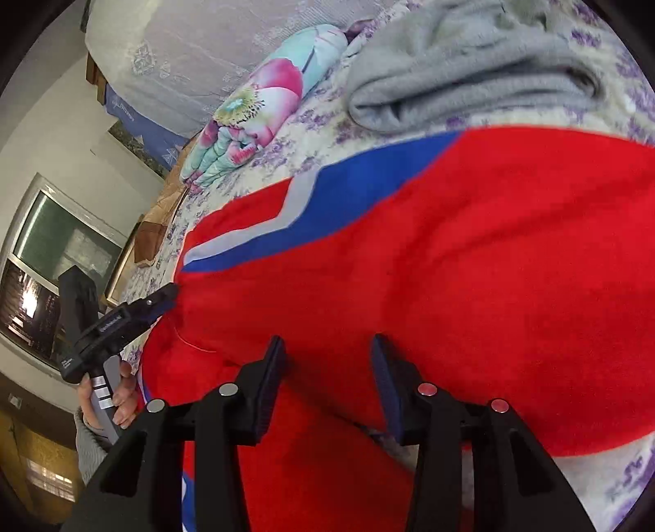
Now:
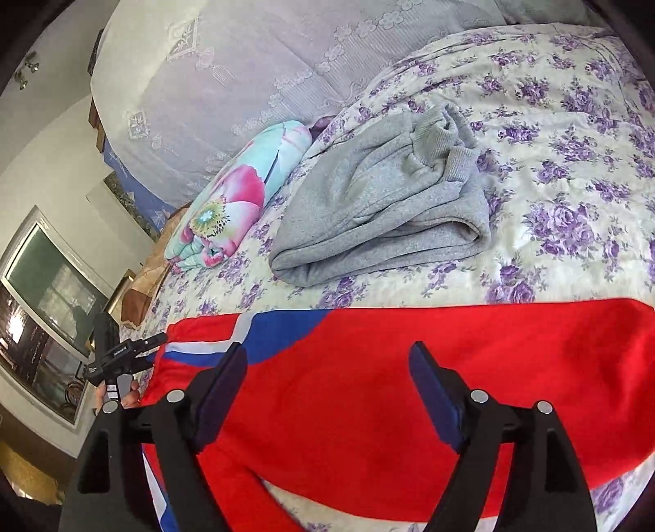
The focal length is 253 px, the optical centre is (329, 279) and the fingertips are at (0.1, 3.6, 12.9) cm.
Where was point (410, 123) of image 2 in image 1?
out of view
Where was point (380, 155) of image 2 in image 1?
[469, 10]
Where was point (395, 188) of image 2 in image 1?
[500, 32]
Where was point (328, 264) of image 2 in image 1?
[426, 102]
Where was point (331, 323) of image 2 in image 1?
[466, 149]
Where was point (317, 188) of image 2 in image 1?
[390, 44]
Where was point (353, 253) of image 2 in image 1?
[460, 88]
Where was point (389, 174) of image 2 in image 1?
[486, 24]
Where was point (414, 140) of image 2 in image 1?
[504, 3]
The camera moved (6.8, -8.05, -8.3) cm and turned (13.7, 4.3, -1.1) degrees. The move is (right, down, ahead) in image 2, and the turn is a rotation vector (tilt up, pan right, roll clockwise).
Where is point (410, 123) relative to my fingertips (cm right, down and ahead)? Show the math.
Match in image 1: out of view, so can't triangulate
Depth by eye ≈ 22.5 cm
Right of the camera ≈ 8.8 cm
Down from the camera ≈ -16.9 cm
From the fingertips = (right, down, depth) - fingertips = (8.8, -16.9, 22.5) - (0.1, 3.6, 12.9) = (8.7, -20.5, 9.6) cm
Between the fingers? no
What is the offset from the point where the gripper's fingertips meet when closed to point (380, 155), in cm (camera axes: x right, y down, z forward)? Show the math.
Match in image 1: (469, 10)
Lens distortion: too large to triangulate
Depth by eye ≈ 24.0 cm
Right of the camera ≈ 5.4 cm
Down from the camera ≈ -13.0 cm
From the fingertips = (right, down, depth) - fingertips = (5.4, -13.0, 24.0) - (0.1, 3.6, 12.9) = (5.3, -16.6, 11.1) cm
Between the fingers? no
